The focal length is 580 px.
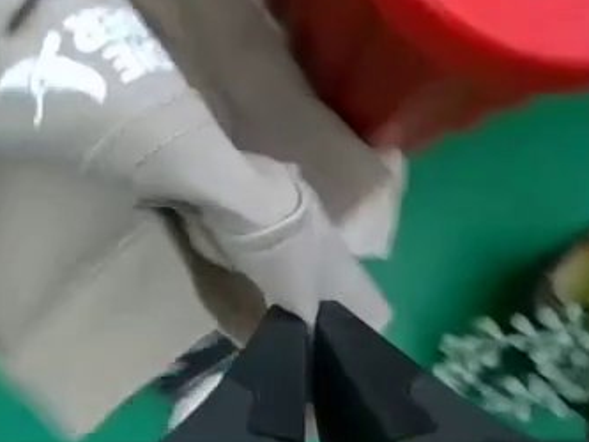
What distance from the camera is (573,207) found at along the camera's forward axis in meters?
0.345

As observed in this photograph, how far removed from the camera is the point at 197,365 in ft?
0.956

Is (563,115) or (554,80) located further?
(563,115)

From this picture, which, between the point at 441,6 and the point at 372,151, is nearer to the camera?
the point at 441,6

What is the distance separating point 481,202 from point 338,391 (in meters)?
0.276

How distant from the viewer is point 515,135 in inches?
13.60

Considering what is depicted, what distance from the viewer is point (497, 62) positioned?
128 mm

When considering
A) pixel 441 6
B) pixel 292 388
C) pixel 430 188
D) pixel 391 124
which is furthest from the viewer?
pixel 430 188

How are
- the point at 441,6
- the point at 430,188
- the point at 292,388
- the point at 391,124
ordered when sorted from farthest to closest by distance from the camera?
the point at 430,188
the point at 391,124
the point at 441,6
the point at 292,388

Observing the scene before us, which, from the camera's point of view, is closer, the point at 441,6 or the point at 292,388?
the point at 292,388

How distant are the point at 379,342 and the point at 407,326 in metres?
0.244

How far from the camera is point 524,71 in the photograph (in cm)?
12.9

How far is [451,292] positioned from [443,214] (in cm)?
4.4

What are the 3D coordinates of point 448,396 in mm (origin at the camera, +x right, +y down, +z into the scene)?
(18, 21, 69)

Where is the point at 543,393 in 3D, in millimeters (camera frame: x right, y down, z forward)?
(113, 78, 267)

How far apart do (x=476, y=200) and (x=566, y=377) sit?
0.110 metres

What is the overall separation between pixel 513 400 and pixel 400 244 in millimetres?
98

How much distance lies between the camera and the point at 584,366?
265 millimetres

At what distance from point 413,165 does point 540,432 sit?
15.2 centimetres

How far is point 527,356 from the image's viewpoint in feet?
0.907

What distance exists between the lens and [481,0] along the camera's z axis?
0.123m

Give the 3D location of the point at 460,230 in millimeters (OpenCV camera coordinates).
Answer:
(93, 6, 333)

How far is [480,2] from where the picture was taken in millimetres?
123
